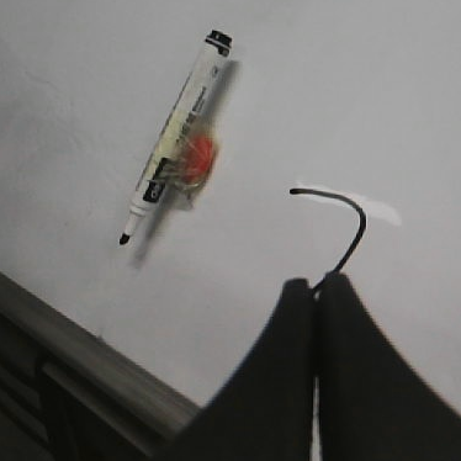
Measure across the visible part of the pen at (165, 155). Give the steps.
Real size ≈ 13.9 cm
Edges: (124, 243), (223, 34)
Size in pixels = √((223 - 124)² + (243 - 34)²) = 231 px
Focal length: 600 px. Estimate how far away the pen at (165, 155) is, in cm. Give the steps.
Depth = focal length · real size / size in pixels = 600 · 13.9 / 231 = 36.1 cm
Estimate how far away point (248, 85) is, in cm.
35.7
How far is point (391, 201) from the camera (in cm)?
28.5
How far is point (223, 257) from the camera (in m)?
0.337
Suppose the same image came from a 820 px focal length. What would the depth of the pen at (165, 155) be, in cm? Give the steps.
Depth = focal length · real size / size in pixels = 820 · 13.9 / 231 = 49.3 cm
